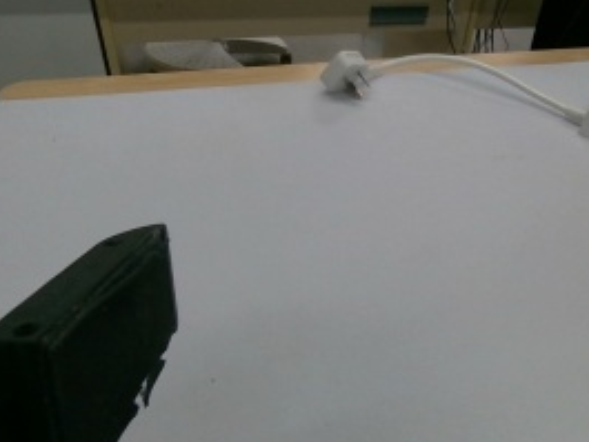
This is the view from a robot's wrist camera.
How far away does the spot at pixel (121, 260) sit from the point where this was shot (centimeters)? Roughly is fine. -> Close to 8 cm.
Checking: how far is the spot at pixel (216, 23) from my camera right now (centimeters)? Roughly is fine. -> Roughly 138 cm from the viewpoint.
How far back from the lens is the spot at pixel (283, 258) (centimeters)? Roughly is fine. -> That's 26 cm.
I need to know which is nearer the camera, the spot at pixel (112, 418) or the spot at pixel (158, 412). -> Looks like the spot at pixel (112, 418).
how far apart the spot at pixel (158, 412) and the spot at pixel (121, 260)
[centimeters] Roughly is fine. -> Approximately 13 cm.
How far is the spot at pixel (281, 3) from where the picture was taken (centimeters)? Roughly is fine. -> Looks like 140 cm.
Along the viewing direction, how far away is the spot at pixel (432, 340) (centimeters)? Roughly is fine. -> Around 22 cm.
